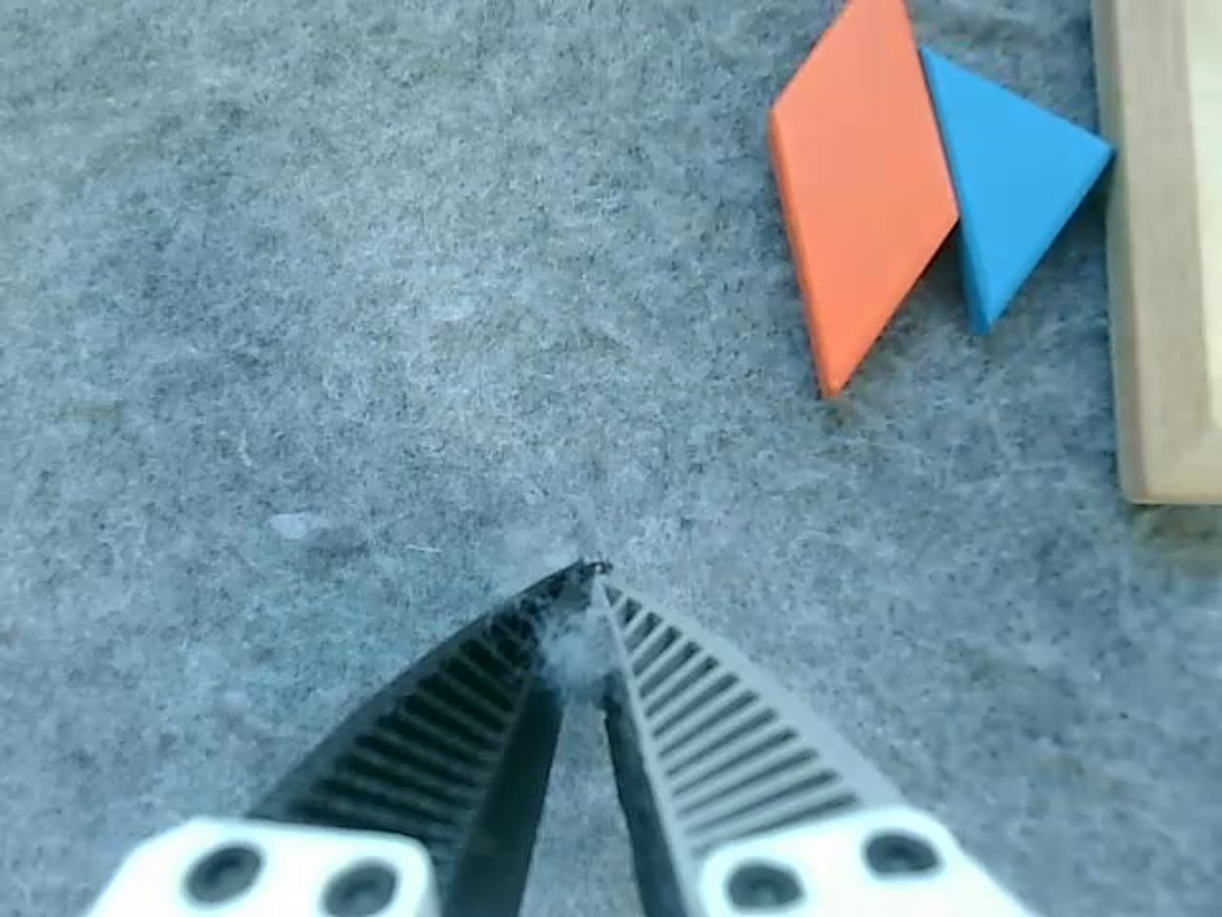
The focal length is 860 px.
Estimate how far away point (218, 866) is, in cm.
7.5
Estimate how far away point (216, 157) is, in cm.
16.7
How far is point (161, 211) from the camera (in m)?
0.167
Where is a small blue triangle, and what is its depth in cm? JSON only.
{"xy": [1024, 167], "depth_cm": 13.1}
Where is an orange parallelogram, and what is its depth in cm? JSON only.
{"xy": [860, 163], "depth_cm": 13.5}
